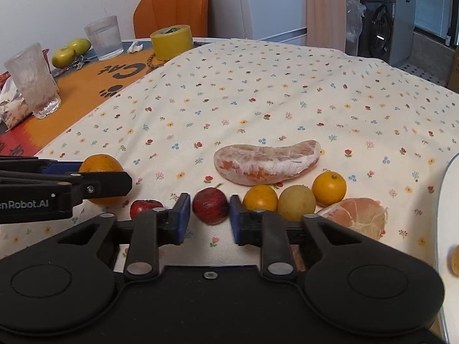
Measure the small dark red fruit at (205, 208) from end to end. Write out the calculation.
True size ~ 2.5 cm
Edges: (194, 214), (227, 198)
Size in pixels = sqrt((227 - 194)**2 + (214 - 198)**2) = 37 px
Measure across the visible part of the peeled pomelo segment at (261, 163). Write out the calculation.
True size ~ 8.1 cm
Edges: (215, 166), (318, 161)
Size in pixels = sqrt((318 - 215)**2 + (166 - 161)**2) = 103 px
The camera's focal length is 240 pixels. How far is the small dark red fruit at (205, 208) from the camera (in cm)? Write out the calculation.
Depth = focal length * true size / size in pixels = 240 * 2.5 / 37 = 16.2 cm
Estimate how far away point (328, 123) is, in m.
0.220
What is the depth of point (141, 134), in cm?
25.3
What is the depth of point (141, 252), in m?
0.064
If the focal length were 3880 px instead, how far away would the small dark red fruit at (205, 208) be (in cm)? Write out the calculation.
Depth = focal length * true size / size in pixels = 3880 * 2.5 / 37 = 262.2 cm
